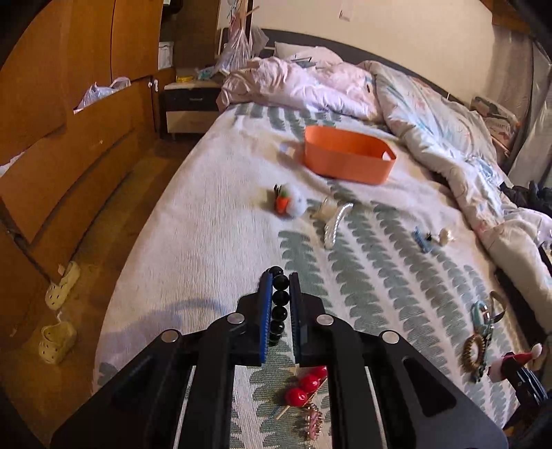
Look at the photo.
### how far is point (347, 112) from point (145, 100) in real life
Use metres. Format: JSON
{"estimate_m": 1.200}

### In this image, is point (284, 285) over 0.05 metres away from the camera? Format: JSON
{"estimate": true}

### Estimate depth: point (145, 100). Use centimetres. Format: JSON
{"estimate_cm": 99.0}

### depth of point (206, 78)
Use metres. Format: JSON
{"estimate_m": 1.164}

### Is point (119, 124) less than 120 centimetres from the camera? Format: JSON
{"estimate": true}

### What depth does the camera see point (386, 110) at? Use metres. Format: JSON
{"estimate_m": 0.773}

